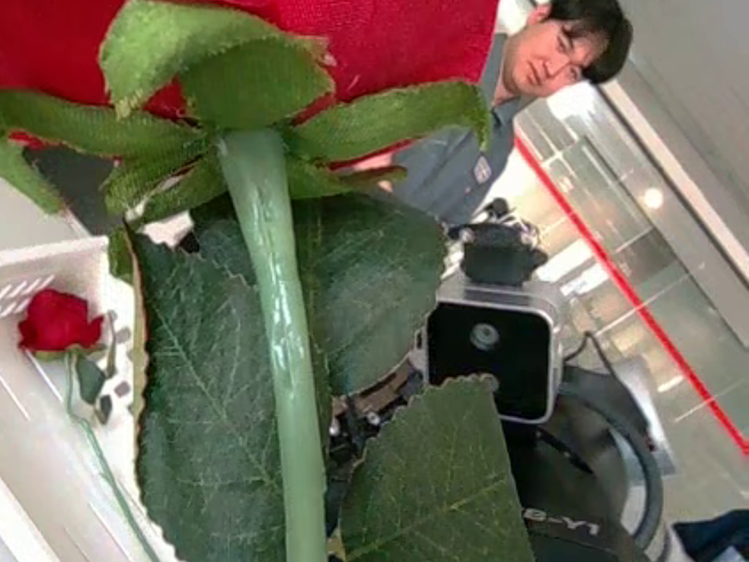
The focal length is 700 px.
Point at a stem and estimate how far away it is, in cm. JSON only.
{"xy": [255, 171], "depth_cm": 8.8}
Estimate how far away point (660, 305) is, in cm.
542.6
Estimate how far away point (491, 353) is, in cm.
22.3
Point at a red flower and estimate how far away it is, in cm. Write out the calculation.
Position in the image: (47, 321)
Edge pixels: (22, 320), (102, 320)
Size in pixels = 102 - 22 = 80 px
Real size: about 8.3 cm
Depth = focal length * real size / size in pixels = 700 * 8.3 / 80 = 72.6 cm
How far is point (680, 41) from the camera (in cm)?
394.2
